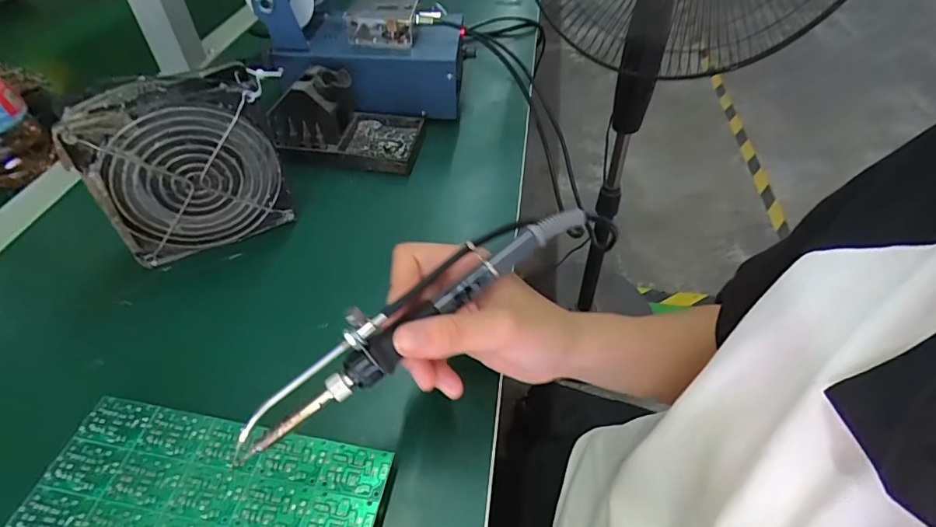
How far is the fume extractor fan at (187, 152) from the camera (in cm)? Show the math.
Edge pixels: (59, 159), (267, 129)
True span across the view ≈ 15.1 cm
Span in the image = √((267 - 59)² + (159 - 129)²) = 210 px
Focal length ≈ 500 px
Distance = focal length × true span / span in the image = 500 × 15.1 / 210 = 36.0 cm
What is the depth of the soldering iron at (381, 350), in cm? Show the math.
Edge pixels: (235, 462), (577, 209)
True span across the view ≈ 21.0 cm
Span in the image = √((577 - 235)² + (462 - 209)²) = 425 px
Distance = focal length × true span / span in the image = 500 × 21.0 / 425 = 24.7 cm
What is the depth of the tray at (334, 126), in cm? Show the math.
Edge pixels: (268, 111), (423, 136)
True span across the view ≈ 14.5 cm
Span in the image = √((423 - 268)² + (136 - 111)²) = 157 px
Distance = focal length × true span / span in the image = 500 × 14.5 / 157 = 46.2 cm
